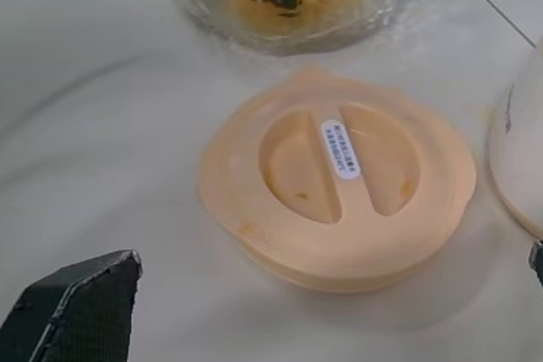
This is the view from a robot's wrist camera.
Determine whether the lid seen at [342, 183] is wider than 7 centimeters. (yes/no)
Yes
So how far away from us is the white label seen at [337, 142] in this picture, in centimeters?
29.0
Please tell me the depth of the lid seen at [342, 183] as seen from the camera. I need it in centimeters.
27.7
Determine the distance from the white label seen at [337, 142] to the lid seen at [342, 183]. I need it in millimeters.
26
